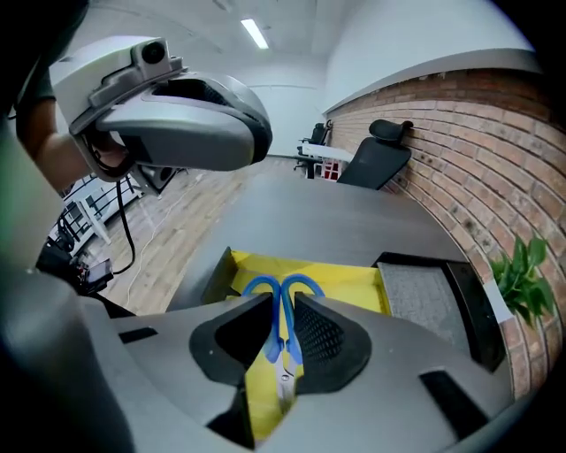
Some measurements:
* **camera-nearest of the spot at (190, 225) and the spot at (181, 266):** The spot at (181, 266)
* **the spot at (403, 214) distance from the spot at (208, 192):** 7.4 feet
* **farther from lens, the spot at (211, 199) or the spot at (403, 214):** The spot at (211, 199)
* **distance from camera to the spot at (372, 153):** 2.1 feet
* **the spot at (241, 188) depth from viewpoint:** 6.6 feet
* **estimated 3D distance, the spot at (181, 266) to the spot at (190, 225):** 1.8 feet
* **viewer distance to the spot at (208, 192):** 6.3 feet
